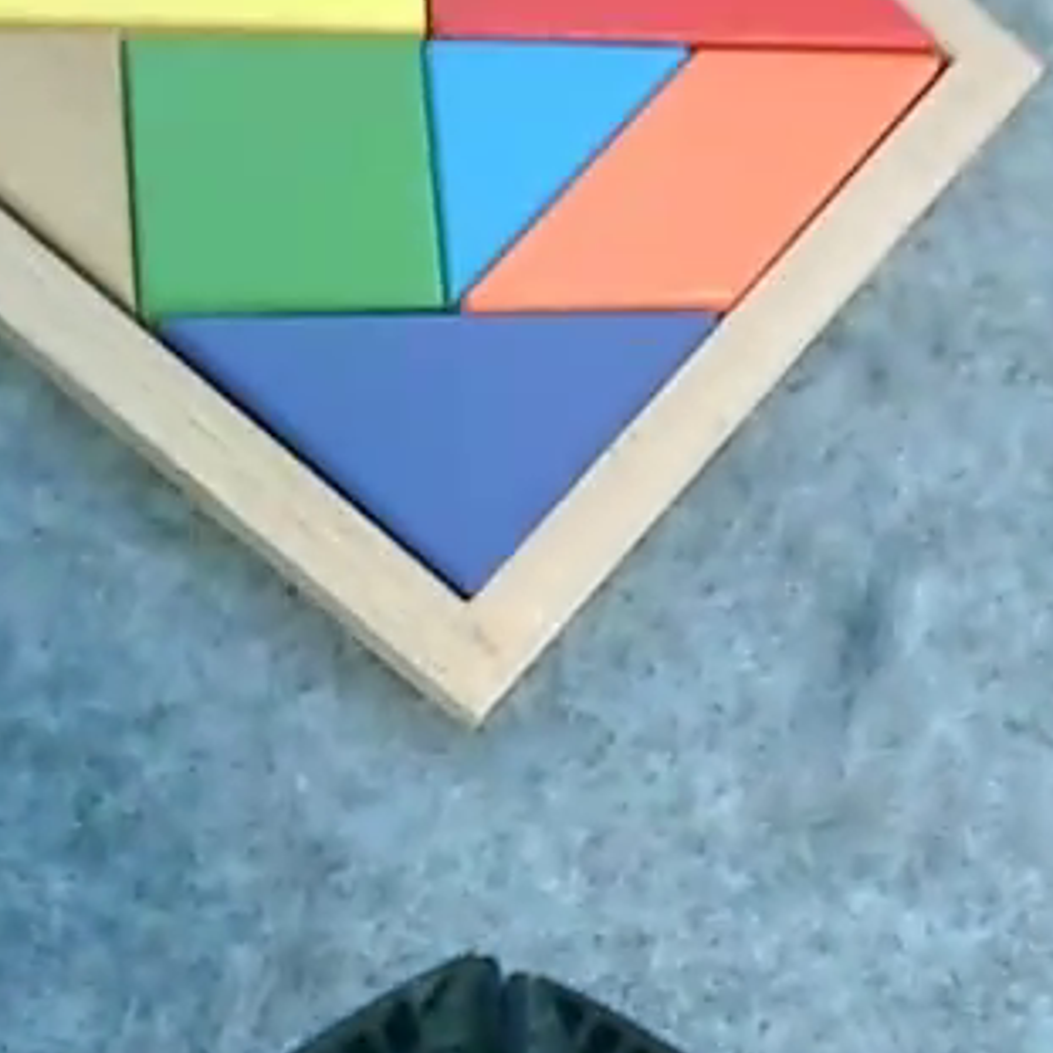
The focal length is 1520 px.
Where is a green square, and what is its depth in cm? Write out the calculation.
Position in the image: (279, 143)
Endpoints: (133, 178), (428, 166)
Size in the image = sqrt((428 - 133)^2 + (178 - 166)^2) = 295 px
True size ≈ 3.5 cm
Depth = focal length * true size / size in the image = 1520 * 3.5 / 295 = 18.0 cm
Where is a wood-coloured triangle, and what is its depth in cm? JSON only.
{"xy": [22, 106], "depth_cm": 18.0}
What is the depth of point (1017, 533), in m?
0.204
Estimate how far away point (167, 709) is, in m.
0.179
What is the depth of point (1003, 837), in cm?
19.5
